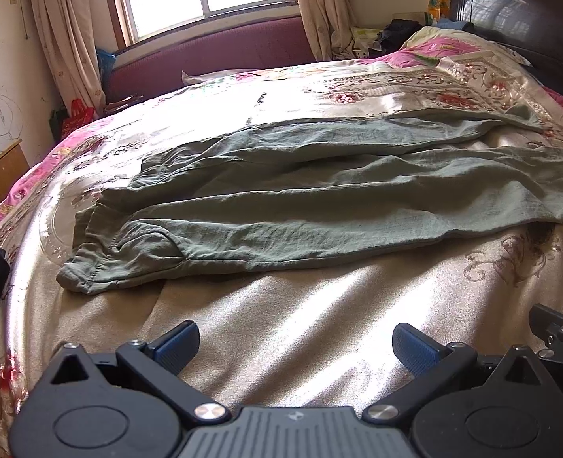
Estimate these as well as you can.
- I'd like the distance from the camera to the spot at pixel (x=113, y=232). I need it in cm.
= 28.1
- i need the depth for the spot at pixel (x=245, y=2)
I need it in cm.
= 188.5
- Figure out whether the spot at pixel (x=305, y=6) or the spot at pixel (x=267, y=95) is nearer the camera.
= spot at pixel (x=267, y=95)
